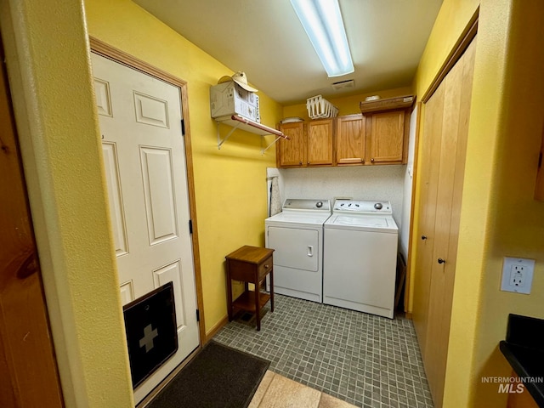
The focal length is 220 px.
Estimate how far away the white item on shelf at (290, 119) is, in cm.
295.3
